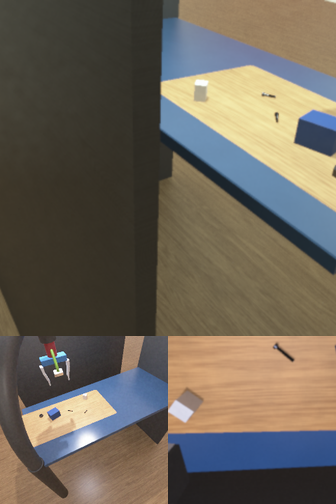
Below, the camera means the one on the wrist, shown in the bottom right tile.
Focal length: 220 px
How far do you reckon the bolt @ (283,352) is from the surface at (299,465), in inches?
9.0

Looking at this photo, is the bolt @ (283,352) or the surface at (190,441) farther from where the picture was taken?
surface at (190,441)

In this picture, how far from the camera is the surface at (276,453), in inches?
17.2

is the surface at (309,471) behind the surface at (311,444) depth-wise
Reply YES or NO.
YES

